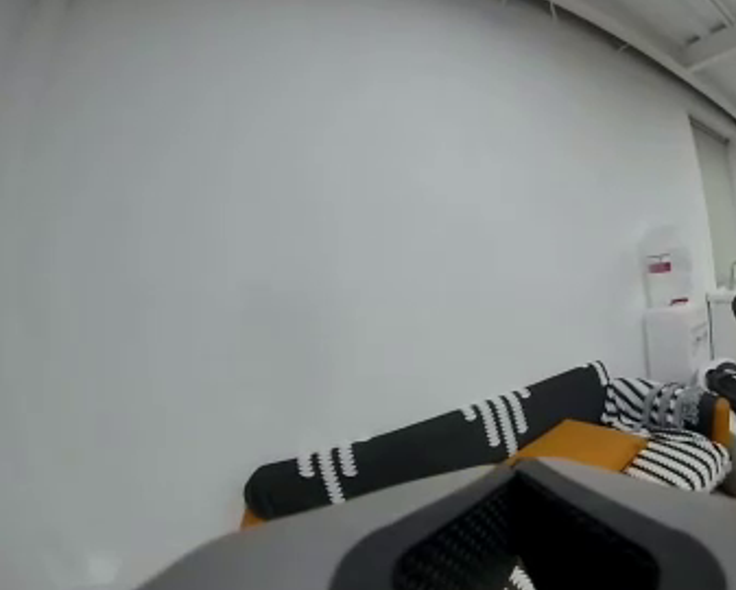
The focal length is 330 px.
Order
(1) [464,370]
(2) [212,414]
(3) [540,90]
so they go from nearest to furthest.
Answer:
(2) [212,414] < (1) [464,370] < (3) [540,90]

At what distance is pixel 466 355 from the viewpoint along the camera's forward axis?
118.4 cm

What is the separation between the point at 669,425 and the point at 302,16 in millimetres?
2166

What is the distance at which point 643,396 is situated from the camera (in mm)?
1008

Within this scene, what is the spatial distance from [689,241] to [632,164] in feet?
1.950

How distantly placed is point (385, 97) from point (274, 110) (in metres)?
0.405

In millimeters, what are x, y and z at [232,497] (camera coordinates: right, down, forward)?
(-463, 615, 989)

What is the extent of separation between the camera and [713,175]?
1.976 metres

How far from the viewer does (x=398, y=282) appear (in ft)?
3.778

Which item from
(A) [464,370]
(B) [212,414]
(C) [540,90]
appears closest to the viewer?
(B) [212,414]

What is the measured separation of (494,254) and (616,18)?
6.071ft

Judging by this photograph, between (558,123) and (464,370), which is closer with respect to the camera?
(464,370)

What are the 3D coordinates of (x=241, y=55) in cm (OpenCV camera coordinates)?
(-50.5, -82.5, 108.1)

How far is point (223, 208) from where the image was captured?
1.055m

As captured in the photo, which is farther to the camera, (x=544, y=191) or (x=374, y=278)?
(x=544, y=191)

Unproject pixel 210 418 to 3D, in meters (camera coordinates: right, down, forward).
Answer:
(-0.491, 0.360, 1.003)

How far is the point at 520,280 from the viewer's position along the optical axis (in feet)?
4.099

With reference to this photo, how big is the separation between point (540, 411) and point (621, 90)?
207.5cm

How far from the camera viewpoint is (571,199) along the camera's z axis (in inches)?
52.56

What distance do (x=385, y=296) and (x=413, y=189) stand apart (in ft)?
1.328

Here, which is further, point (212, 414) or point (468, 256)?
point (468, 256)

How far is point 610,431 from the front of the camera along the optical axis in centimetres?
88.3

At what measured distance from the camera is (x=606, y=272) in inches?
53.39
